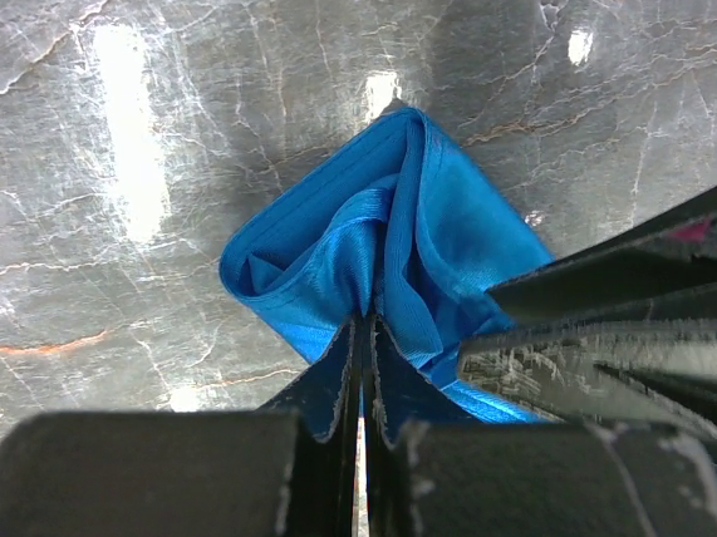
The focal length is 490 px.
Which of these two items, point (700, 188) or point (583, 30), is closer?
point (583, 30)

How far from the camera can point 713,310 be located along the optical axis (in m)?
0.09

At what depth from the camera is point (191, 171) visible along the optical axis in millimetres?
142

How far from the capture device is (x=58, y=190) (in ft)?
0.45

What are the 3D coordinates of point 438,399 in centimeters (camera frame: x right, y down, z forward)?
(1.4, 2.3, 8.7)

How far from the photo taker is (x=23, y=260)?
0.471 feet

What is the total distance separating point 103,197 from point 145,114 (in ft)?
0.09

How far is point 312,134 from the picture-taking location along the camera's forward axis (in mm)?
145

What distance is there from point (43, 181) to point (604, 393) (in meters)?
0.15

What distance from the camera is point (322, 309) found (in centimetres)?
14.2

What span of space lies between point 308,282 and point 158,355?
0.218 ft

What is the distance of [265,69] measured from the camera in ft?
0.44

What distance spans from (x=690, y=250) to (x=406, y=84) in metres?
0.09

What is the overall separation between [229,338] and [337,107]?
8.5cm

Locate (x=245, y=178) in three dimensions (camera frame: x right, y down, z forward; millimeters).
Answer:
(-34, -27, 147)

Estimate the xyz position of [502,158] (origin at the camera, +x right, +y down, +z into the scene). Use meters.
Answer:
(0.048, -0.036, 0.161)

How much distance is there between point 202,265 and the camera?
0.16m

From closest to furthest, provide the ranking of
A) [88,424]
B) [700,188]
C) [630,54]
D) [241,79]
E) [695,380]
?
[88,424]
[695,380]
[241,79]
[630,54]
[700,188]

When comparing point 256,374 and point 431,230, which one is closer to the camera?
point 431,230

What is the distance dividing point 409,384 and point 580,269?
6.0 centimetres

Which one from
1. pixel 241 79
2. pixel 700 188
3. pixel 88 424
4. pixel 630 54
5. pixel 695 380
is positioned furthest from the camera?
pixel 700 188

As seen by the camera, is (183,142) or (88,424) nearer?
(88,424)

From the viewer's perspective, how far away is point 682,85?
16.3 centimetres
